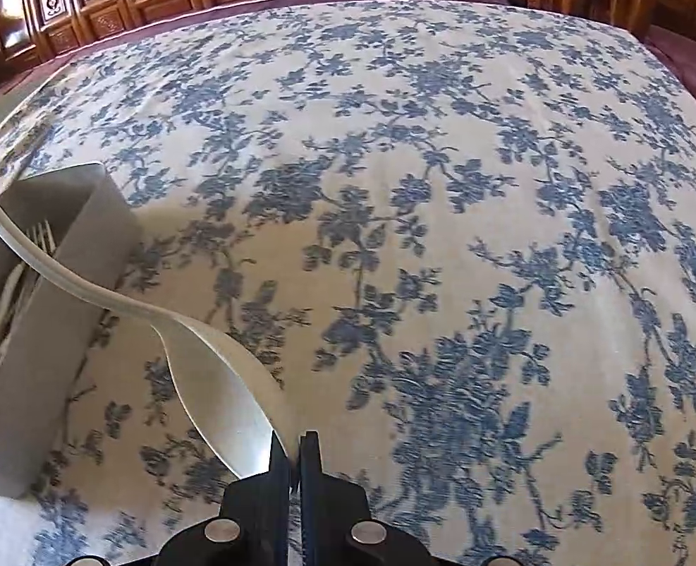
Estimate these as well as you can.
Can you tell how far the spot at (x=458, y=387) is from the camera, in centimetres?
About 18.4 centimeters.

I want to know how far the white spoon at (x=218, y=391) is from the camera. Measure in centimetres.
About 13.1 centimeters.

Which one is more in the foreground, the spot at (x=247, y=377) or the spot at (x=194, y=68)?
The spot at (x=247, y=377).

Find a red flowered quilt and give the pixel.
Not found.

